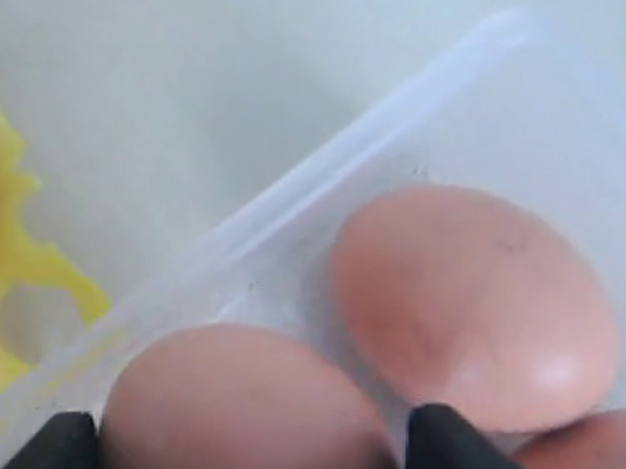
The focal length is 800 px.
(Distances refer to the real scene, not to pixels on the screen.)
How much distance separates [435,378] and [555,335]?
0.023m

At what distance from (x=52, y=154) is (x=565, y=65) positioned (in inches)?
5.02

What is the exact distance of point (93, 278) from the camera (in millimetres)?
173

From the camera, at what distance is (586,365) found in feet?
0.487

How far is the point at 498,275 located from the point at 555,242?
18 mm

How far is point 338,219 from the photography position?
188 mm

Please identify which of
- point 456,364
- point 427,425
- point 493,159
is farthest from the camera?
point 493,159

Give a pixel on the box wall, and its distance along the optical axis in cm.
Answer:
(260, 221), 18.4 cm

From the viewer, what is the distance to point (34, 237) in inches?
6.76

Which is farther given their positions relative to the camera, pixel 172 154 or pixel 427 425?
pixel 172 154

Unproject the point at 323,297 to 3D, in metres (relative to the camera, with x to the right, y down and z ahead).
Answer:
(0.002, 0.014, 0.183)

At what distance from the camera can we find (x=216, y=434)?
10.9cm

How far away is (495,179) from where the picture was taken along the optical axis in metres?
0.198

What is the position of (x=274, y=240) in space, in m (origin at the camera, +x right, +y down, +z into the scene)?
(-0.009, 0.001, 0.184)

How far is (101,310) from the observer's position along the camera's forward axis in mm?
169

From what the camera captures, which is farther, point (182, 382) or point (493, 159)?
point (493, 159)

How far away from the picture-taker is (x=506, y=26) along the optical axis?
207 millimetres
